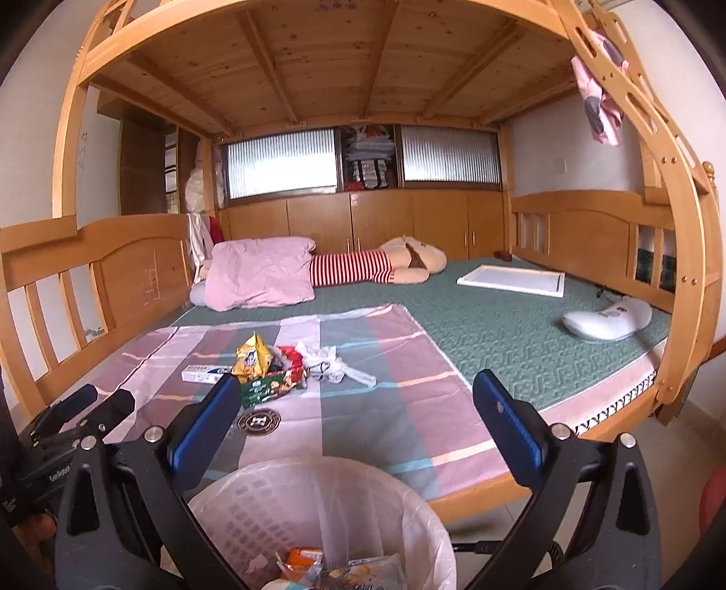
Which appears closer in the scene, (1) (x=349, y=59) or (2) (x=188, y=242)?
(1) (x=349, y=59)

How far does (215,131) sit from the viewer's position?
1350mm

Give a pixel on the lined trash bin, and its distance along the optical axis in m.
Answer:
[318, 504], 0.268 m

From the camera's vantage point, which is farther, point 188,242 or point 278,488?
point 188,242

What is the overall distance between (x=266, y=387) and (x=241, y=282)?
29.53 inches

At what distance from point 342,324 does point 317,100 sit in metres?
1.166

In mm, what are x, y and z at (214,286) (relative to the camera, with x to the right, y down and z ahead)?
(-638, -36, 1111)

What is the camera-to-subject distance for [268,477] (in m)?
0.268

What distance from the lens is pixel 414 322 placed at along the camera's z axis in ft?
2.706

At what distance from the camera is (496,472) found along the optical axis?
0.306 meters

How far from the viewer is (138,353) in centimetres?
68.8

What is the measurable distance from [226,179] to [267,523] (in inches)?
73.90

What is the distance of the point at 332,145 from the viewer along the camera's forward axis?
1.618 m

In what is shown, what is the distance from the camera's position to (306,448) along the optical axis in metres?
0.386

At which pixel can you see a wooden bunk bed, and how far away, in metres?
(587, 227), 0.985 metres

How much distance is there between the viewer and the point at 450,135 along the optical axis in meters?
1.611

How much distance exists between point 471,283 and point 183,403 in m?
1.185

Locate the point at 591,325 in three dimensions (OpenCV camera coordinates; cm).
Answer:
(62.1, 8.2, 55.3)

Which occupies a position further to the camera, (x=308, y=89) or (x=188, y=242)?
(x=188, y=242)
